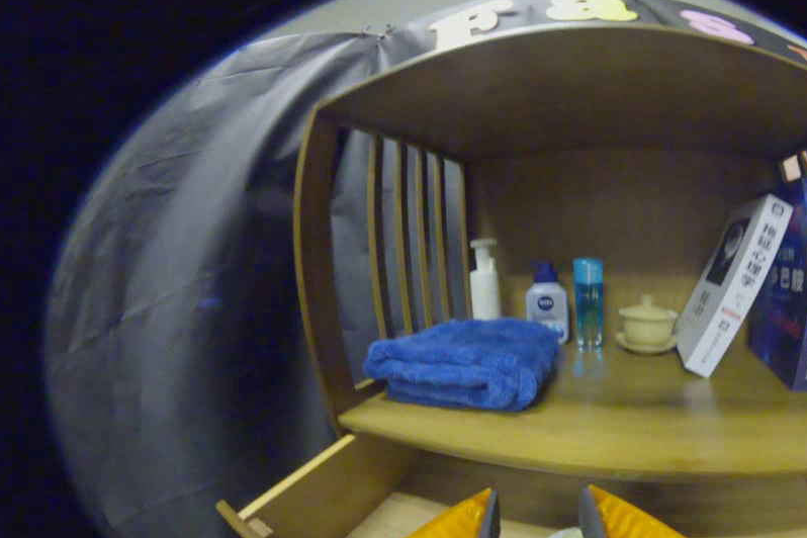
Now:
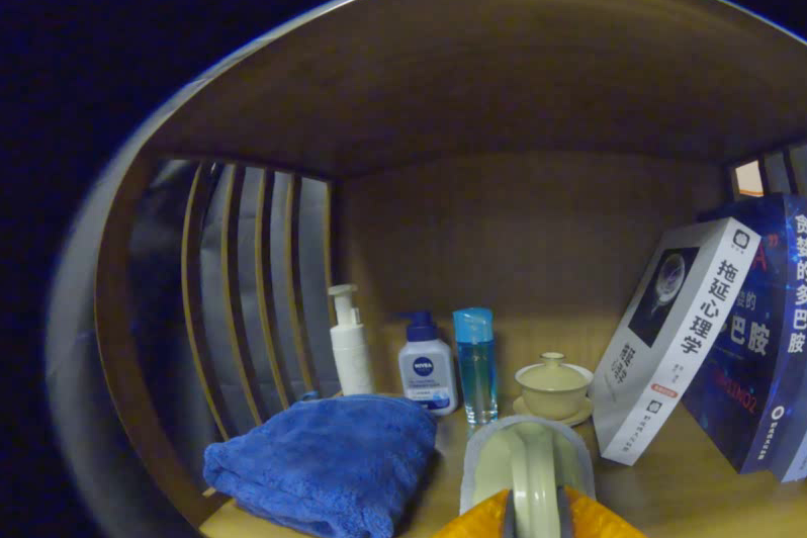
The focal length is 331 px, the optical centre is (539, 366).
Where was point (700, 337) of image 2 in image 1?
[753, 275]
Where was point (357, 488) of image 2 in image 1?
[518, 355]
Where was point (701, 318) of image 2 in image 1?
[753, 262]
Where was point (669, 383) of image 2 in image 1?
[733, 308]
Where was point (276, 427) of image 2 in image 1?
[435, 332]
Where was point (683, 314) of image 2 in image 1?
[740, 260]
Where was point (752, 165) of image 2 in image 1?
[793, 158]
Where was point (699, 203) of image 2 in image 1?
[757, 188]
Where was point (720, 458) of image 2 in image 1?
[776, 380]
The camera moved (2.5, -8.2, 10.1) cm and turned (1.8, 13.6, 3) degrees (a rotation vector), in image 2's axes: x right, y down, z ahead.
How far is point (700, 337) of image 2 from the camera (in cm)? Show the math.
Same point in image 1: (753, 275)
Lens distortion: too large to triangulate
Depth: about 22.4 cm
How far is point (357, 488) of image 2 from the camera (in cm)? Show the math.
Same point in image 1: (518, 355)
Lens distortion: too large to triangulate
Depth: about 16.5 cm
